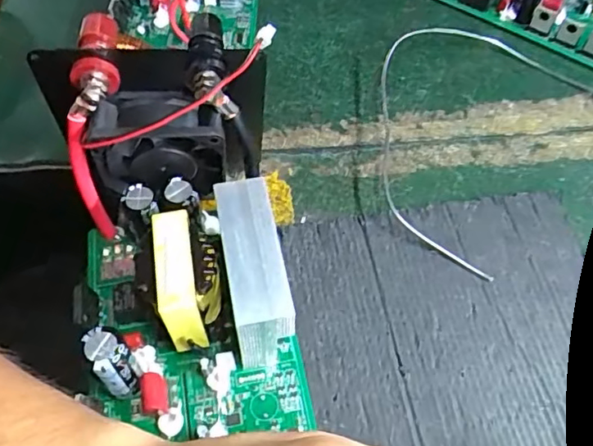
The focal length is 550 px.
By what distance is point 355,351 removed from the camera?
0.263 m

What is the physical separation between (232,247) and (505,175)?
178 mm

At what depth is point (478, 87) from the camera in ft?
1.195

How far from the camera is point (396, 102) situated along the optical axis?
35.4cm

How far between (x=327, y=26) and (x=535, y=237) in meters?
0.205

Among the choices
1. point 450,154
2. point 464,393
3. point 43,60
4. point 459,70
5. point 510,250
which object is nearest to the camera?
point 43,60

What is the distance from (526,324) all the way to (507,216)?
0.061 metres

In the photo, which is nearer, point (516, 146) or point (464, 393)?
point (464, 393)

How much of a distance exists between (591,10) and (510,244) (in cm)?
21.6

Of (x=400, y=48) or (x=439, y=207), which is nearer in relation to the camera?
(x=439, y=207)

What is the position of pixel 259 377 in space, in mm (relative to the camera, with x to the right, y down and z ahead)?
(-17, 70, 252)

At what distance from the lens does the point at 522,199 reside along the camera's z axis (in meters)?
0.304

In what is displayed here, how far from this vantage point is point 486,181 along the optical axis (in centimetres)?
31.9

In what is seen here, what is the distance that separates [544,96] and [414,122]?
9.1 centimetres

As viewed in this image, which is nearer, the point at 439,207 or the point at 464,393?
the point at 464,393

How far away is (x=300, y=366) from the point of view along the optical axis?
0.841 feet

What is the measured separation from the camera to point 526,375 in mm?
257

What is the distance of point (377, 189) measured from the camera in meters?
0.316

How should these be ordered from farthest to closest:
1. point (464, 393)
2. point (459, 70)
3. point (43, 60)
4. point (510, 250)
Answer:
point (459, 70) → point (510, 250) → point (464, 393) → point (43, 60)

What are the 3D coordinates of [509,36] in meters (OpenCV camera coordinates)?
(0.149, -0.130, 0.387)

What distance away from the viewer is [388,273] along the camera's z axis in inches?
11.22

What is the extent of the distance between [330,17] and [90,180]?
0.220 meters

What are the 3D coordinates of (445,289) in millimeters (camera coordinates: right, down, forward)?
(75, 33, 278)
